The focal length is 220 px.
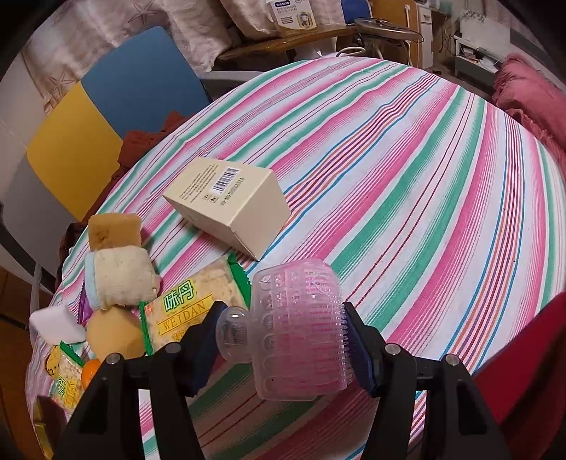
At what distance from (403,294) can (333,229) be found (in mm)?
78

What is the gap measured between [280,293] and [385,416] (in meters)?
0.071

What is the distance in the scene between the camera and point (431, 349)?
11.4 centimetres

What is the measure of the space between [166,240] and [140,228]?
1.46 inches

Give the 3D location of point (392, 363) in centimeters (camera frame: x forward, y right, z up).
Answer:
(6.2, 4.0, -4.2)

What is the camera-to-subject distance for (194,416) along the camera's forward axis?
13.1 centimetres

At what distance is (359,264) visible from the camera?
6.21 inches

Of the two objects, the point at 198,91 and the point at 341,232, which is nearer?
the point at 341,232

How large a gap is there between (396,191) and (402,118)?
0.141 metres

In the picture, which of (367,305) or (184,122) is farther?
(184,122)

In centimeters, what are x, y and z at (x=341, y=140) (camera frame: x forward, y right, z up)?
(22.7, 7.0, 12.5)

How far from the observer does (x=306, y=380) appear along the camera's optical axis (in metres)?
0.082

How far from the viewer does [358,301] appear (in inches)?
5.73

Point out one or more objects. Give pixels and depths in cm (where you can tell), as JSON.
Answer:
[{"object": "cream carton", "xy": [230, 201], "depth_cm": 15.8}, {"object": "red cushion", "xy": [531, 95]}, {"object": "rolled cloth", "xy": [120, 278], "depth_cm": 17.9}, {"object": "clear pink plastic hair roller", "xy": [301, 329]}, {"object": "sponge", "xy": [113, 230], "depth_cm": 19.3}]

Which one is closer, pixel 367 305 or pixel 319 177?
pixel 367 305

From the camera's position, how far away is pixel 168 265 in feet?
0.707

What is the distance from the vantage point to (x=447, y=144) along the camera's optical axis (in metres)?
0.182

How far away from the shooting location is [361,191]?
0.187 meters
